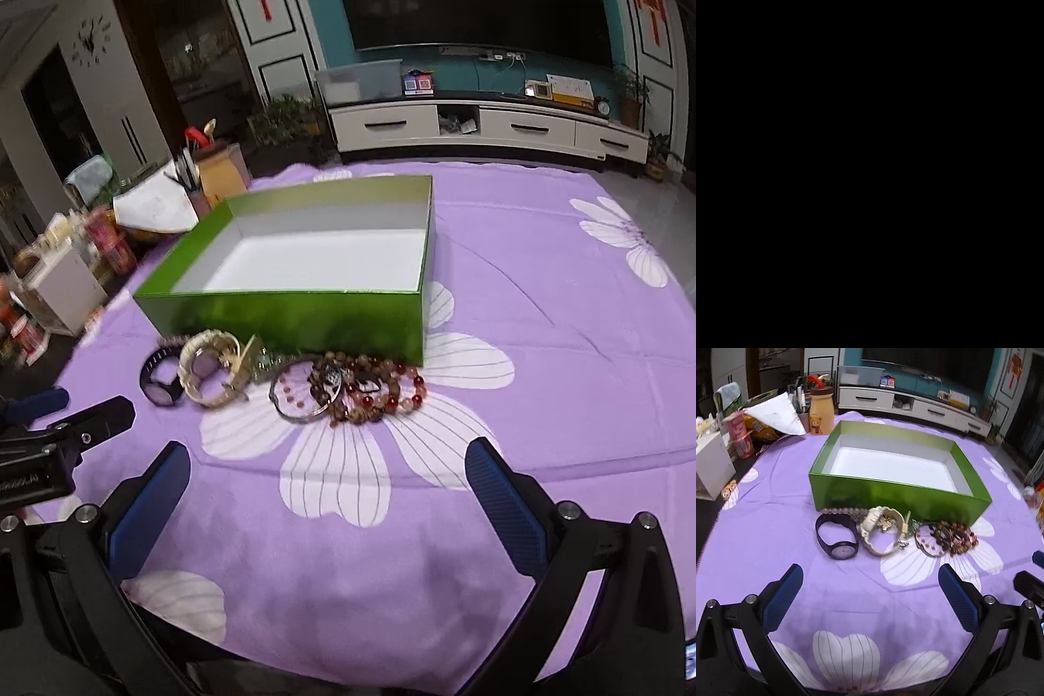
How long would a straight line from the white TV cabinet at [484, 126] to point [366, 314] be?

183.9 centimetres

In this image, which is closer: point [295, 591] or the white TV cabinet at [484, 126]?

Point [295, 591]

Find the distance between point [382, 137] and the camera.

159.4 centimetres

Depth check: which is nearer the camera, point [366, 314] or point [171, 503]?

Point [171, 503]

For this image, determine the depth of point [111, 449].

24.7 centimetres

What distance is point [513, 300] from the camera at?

27.7 centimetres

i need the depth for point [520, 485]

8.0 centimetres

